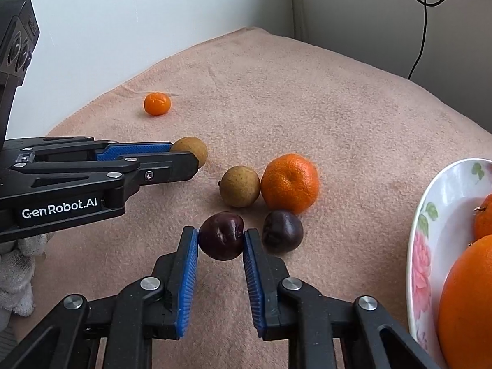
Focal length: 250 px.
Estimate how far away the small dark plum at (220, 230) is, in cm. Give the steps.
Real span ≈ 2.4 cm
Opposite edges: (220, 260), (221, 212)
Span in pixels = √((221 - 220)² + (260 - 212)²) = 48 px
Depth = focal length × real span / span in pixels = 250 × 2.4 / 48 = 12.5 cm
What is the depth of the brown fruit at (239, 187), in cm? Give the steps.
Real span ≈ 2.6 cm
Opposite edges: (239, 165), (239, 207)
Span in pixels = 207 - 165 = 42 px
Depth = focal length × real span / span in pixels = 250 × 2.6 / 42 = 15.5 cm
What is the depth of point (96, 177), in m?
0.100
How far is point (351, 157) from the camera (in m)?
0.175
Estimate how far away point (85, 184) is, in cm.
9.1
